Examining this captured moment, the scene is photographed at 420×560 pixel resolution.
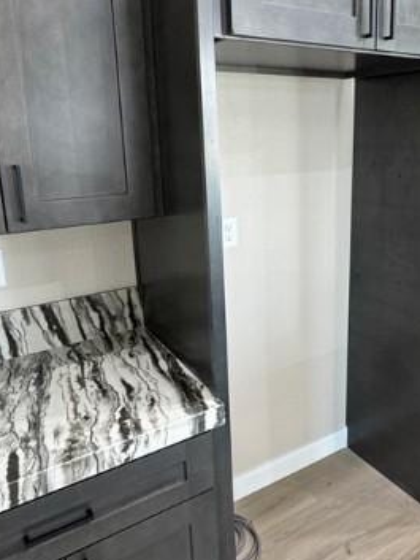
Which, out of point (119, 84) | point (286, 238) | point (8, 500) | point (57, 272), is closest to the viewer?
point (8, 500)

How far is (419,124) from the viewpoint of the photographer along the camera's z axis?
1754mm

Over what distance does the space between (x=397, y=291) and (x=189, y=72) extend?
135 cm

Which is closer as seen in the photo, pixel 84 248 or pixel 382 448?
pixel 84 248

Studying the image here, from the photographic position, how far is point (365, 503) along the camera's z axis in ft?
7.30

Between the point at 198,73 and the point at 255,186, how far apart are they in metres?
0.86

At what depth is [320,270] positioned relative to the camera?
2237 millimetres

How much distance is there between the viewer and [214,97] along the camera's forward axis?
1.15 meters

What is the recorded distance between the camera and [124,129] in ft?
4.53

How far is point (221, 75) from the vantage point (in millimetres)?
1761

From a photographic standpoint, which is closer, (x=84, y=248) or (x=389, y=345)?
(x=84, y=248)

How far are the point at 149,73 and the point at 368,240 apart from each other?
4.11ft

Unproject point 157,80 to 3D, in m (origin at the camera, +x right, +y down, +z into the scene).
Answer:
(-0.14, -0.57, 1.36)

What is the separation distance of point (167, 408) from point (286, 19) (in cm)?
105

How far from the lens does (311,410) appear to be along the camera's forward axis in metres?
2.44

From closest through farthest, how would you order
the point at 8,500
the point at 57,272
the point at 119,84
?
the point at 8,500
the point at 119,84
the point at 57,272

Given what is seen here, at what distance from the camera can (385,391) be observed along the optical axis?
2.23m

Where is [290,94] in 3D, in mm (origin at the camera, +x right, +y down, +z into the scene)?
(341, -766, 1909)

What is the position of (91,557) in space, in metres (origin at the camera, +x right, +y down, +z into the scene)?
(-0.26, 0.65, 1.28)

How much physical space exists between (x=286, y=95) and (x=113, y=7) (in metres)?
0.84

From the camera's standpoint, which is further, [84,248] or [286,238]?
[286,238]

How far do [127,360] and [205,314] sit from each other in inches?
15.7

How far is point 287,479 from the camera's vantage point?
2.44 meters
